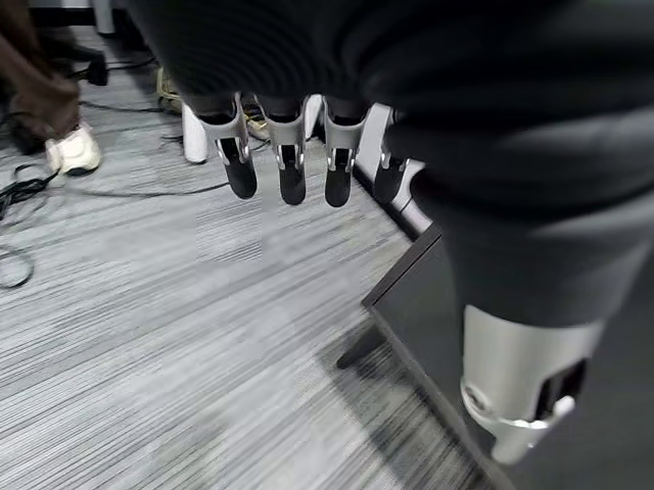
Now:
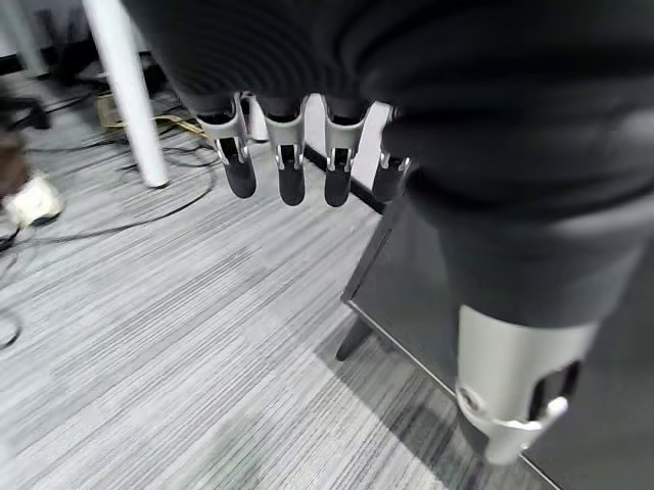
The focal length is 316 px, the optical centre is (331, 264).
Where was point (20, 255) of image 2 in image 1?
[49, 200]
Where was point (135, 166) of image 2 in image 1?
[179, 138]
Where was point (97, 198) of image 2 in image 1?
[134, 162]
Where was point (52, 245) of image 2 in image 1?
[82, 197]
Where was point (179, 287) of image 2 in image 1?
[195, 264]
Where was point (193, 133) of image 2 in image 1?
hidden
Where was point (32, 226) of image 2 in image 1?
[67, 174]
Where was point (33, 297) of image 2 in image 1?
[51, 244]
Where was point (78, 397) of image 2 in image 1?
[74, 352]
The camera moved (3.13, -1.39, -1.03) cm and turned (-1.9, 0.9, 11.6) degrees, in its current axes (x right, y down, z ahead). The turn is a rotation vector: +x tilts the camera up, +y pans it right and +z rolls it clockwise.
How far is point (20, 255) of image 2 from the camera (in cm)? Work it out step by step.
In image 1: (49, 200)
Lens distortion: small
With the camera's turn undone = (49, 200) rotated by (1.9, -0.9, -11.6) degrees = (30, 248)
Parallax in x = 30 - 20 = 10 px
Pixels from centre = 30 - 331 = -301 px
Depth = (focal length · move right - pixels from centre · move ahead) / parallax = (316 · 3.13 - (-301) · (-1.03)) / 10 = (989.08 - 310.03) / 10 = 679.05 / 10 = 67.9 cm
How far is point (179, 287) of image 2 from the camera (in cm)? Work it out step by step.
In image 1: (195, 264)
Lens distortion: small
With the camera's turn undone = (195, 264) rotated by (1.9, -0.9, -11.6) degrees = (191, 282)
Parallax in x = 191 - 179 = 12 px
Pixels from centre = 191 - 331 = -140 px
Depth = (focal length · move right - pixels from centre · move ahead) / parallax = (316 · 3.13 - (-140) · (-1.03)) / 12 = (989.08 - 144.2) / 12 = 844.88 / 12 = 70.4 cm
